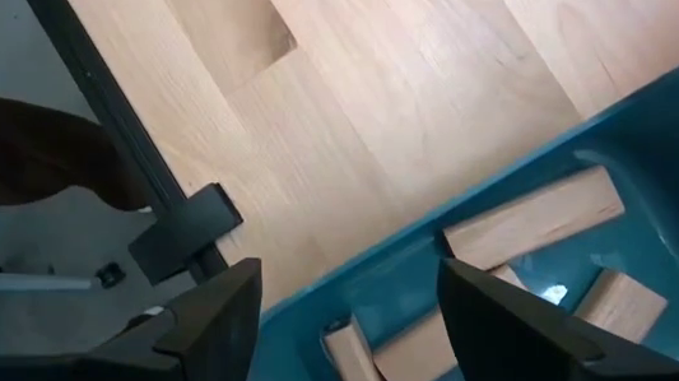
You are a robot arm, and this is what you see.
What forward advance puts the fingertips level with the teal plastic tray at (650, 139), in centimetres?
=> 7.2 centimetres
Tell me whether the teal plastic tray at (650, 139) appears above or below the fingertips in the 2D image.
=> above
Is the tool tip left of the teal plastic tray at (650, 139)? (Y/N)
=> Y
